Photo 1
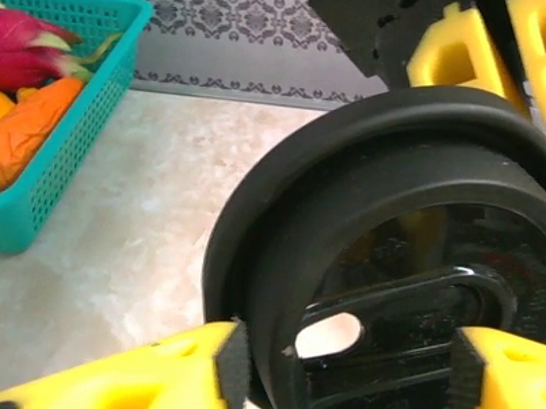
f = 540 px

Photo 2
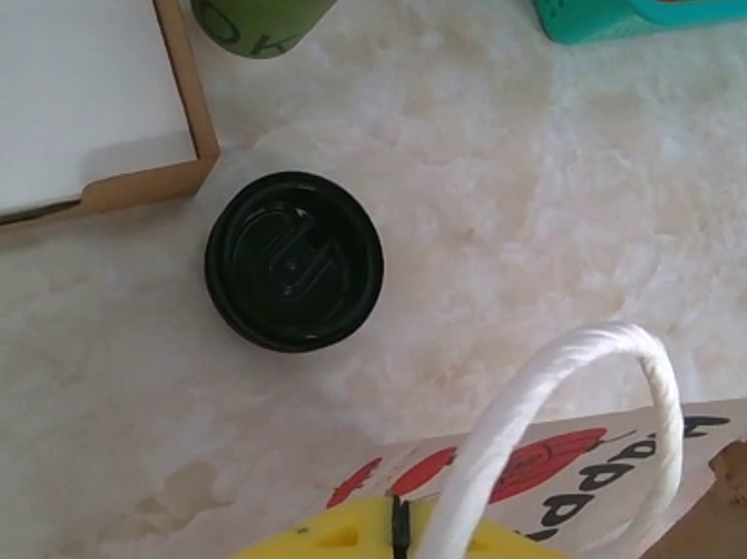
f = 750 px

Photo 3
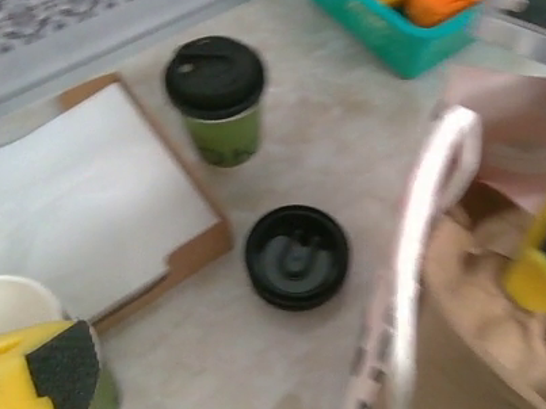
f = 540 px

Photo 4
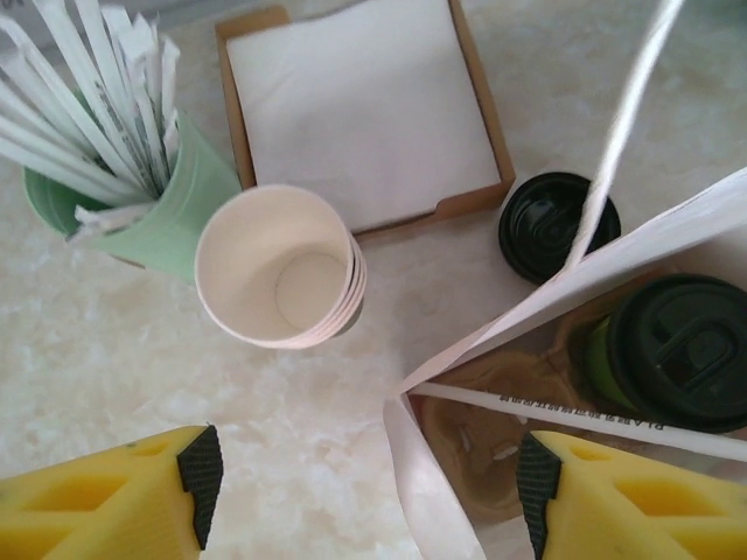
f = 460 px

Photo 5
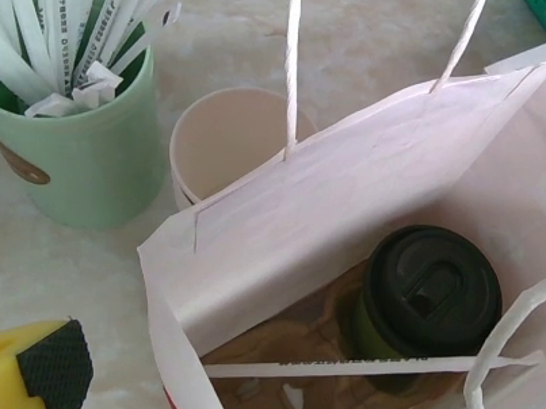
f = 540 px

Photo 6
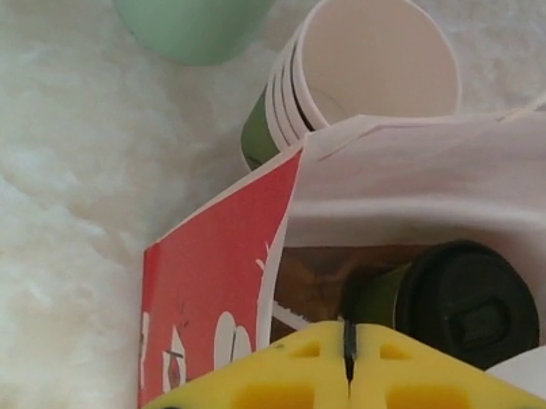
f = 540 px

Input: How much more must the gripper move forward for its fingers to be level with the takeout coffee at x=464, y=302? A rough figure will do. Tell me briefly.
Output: About 145 millimetres.
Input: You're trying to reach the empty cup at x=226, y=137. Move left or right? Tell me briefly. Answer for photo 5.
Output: Left.
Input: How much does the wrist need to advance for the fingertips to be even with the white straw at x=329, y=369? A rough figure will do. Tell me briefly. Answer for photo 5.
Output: Something like 202 millimetres.
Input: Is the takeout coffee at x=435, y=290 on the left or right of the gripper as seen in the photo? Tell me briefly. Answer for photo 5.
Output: From what I can see, right.
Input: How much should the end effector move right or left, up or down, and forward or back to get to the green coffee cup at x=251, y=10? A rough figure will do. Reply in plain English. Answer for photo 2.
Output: Looks like 72 millimetres to the left, 25 millimetres up and 305 millimetres forward.
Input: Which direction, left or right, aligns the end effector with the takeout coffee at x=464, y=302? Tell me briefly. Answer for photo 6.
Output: Confirmed: right.
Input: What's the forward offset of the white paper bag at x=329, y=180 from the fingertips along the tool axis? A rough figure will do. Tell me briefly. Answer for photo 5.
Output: Close to 137 millimetres.
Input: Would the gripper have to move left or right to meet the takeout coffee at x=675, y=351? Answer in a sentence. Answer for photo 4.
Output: For the takeout coffee at x=675, y=351, it's right.
